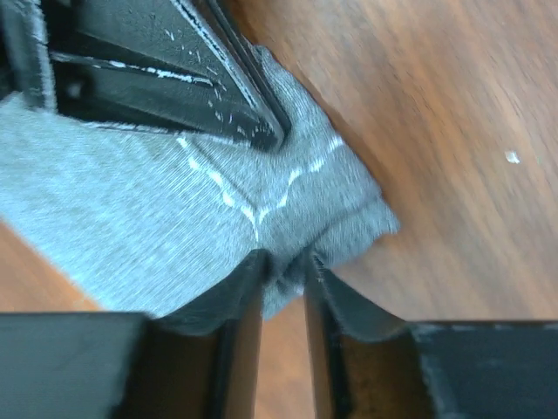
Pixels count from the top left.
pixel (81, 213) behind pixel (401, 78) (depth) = 8 cm
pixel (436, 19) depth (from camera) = 12 cm
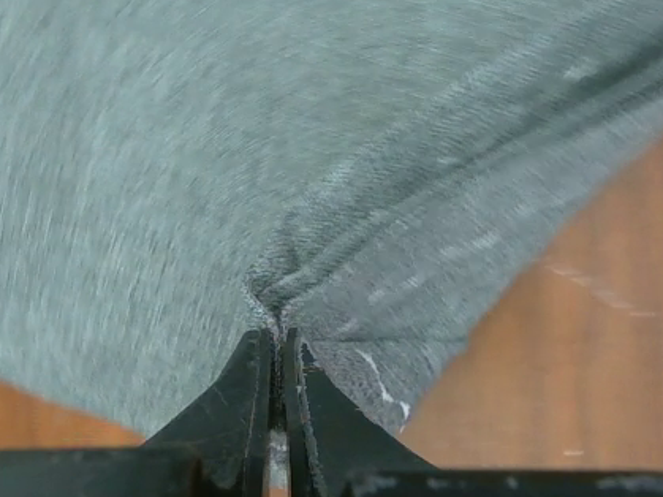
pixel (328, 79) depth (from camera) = 21 cm
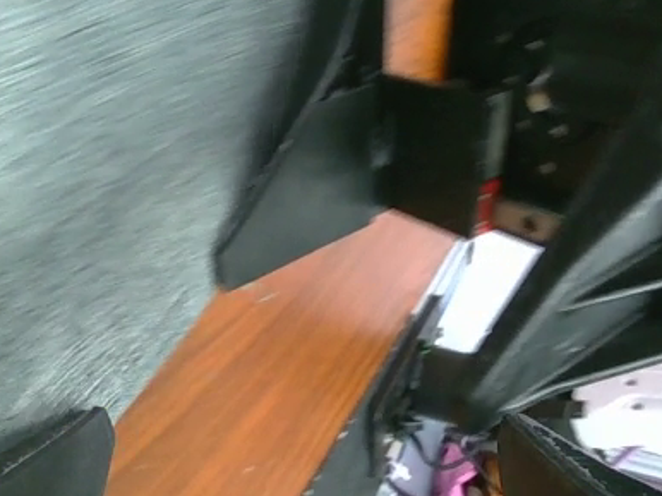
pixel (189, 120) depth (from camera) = 19 cm
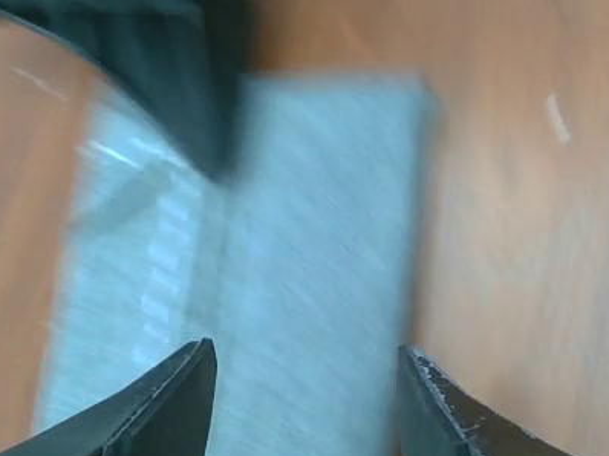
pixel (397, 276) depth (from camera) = 23 cm
